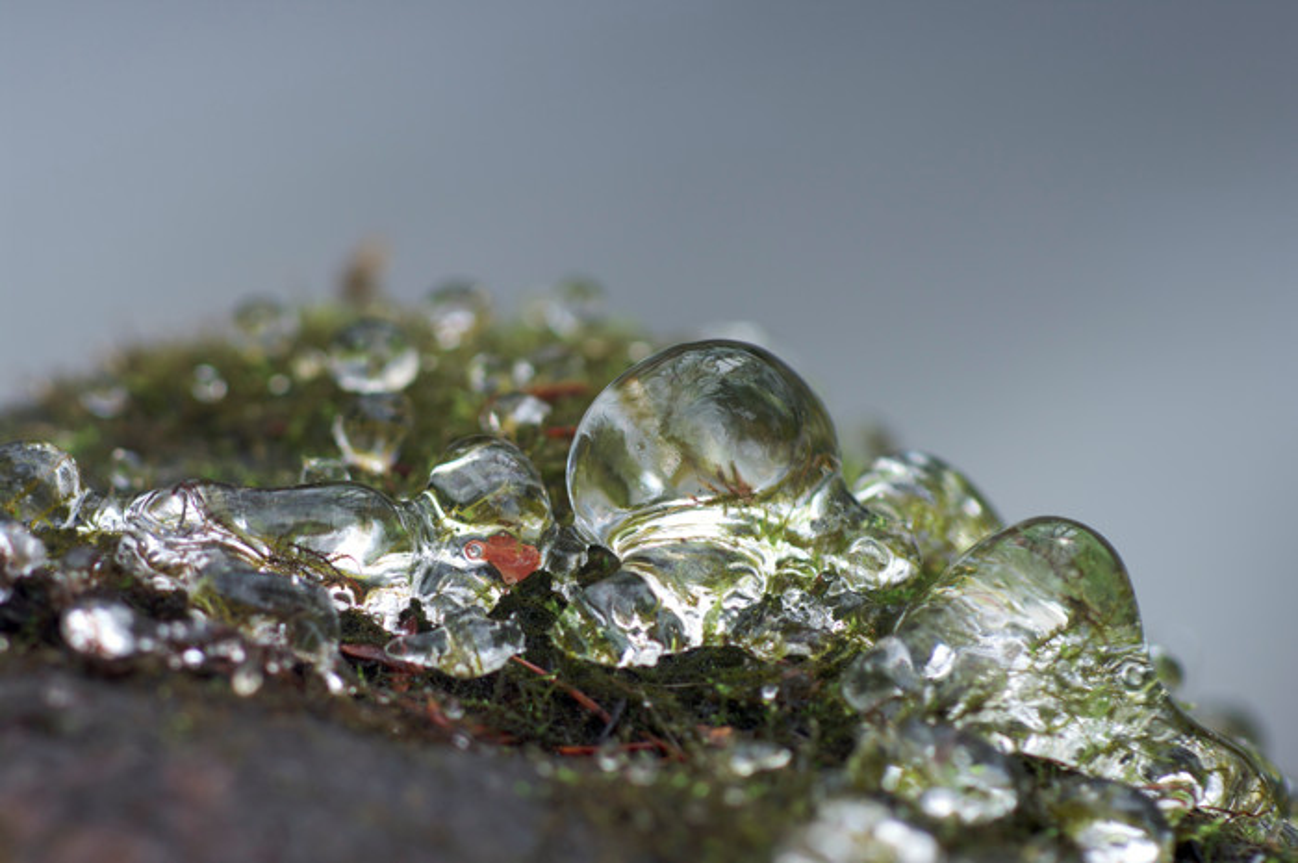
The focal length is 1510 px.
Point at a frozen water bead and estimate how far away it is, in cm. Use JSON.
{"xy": [1052, 670], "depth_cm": 11.1}
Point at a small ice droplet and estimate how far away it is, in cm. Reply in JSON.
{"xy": [939, 772], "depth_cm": 9.6}
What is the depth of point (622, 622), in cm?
11.5
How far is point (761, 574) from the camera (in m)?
0.120
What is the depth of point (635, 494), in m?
0.119
